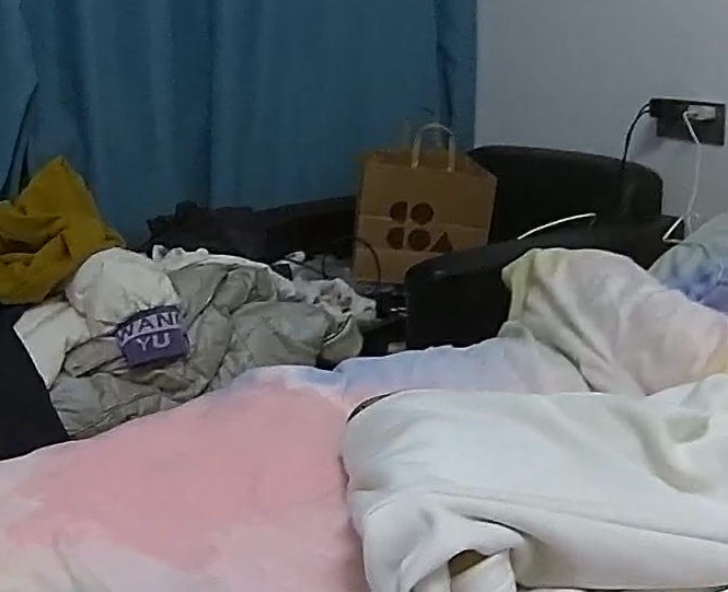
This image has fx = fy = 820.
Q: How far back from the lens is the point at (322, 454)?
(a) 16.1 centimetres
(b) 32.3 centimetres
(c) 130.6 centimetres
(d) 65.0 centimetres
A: d
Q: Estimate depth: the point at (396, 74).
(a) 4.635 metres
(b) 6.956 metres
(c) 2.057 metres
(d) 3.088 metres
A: c
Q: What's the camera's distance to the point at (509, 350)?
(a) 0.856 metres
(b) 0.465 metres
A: a
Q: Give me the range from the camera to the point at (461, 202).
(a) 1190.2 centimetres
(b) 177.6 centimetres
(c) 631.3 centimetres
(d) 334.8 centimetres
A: b
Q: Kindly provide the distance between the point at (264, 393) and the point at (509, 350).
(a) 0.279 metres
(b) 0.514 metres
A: a
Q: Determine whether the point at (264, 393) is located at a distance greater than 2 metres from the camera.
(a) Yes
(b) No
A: b
